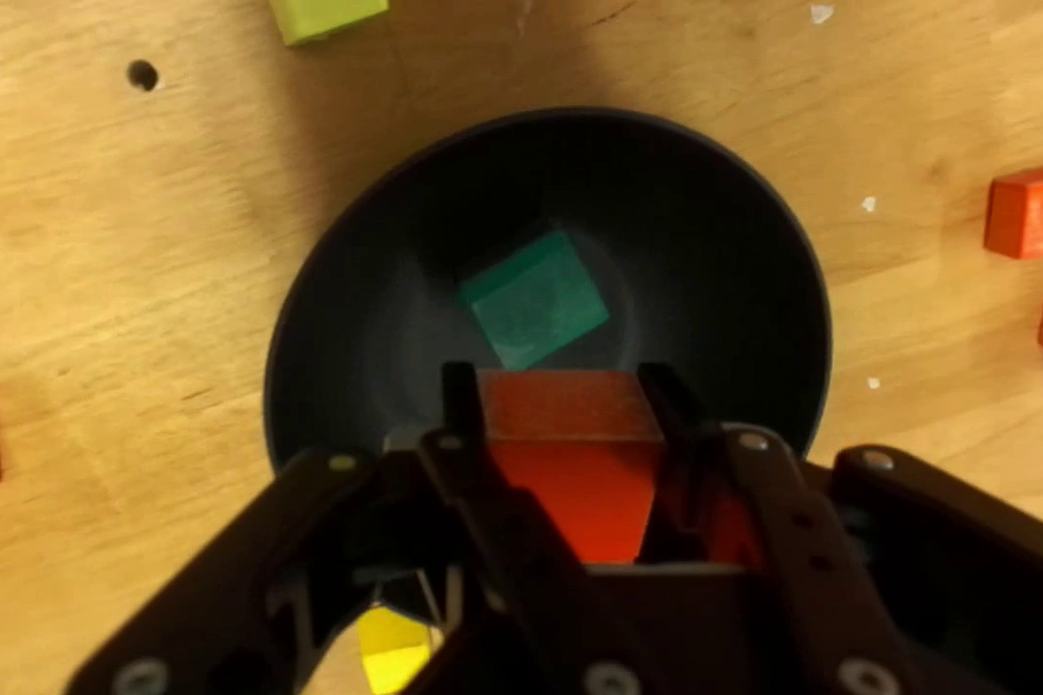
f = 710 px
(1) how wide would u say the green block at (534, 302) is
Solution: It measures about 3.9 cm.
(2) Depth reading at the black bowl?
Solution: 23.4 cm from the camera.
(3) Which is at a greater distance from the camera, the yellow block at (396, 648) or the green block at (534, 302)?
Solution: The yellow block, I'd say.
